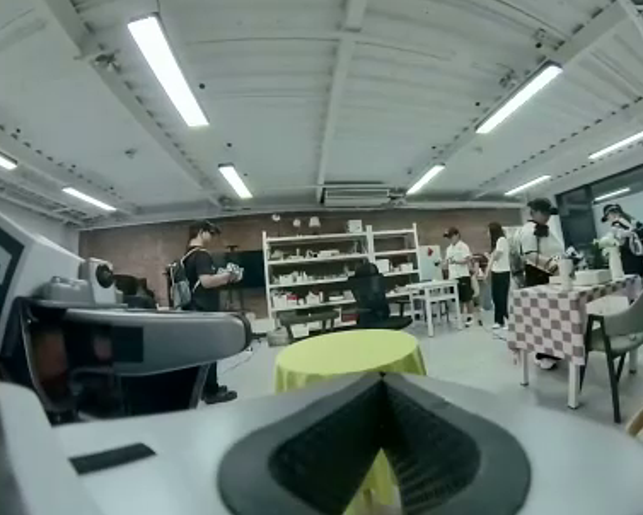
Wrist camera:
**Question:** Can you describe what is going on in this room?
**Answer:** Several people are standing around a large, brightly lit room with tables and chairs. White shelves filled with various items stand near the back wall. Long lights hang from the pale ceiling.

**Question:** Along the viewing direction, how far away is pixel <398, 130>? [m] No need to be exact.
**Answer:** Pixel <398, 130> sits about 3.0 m away.

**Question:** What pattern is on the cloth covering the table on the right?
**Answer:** A checked pattern

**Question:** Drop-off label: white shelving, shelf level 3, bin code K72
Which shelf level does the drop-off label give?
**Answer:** The label gives shelf level 3.

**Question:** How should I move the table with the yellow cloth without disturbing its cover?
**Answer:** Hold the table itself rather than the cloth, and move it slowly so the cover doesn't slip or snag.

**Question:** distance camera pixel <360, 202>
[m] No need to be exact.
**Answer:** I'd say 4.8 m.

**Question:** How far into the scene is the chequered table at pixel <567, 316>, counting from the camera? [m] No need to be exact.
**Answer:** Looks like 1.0 m.

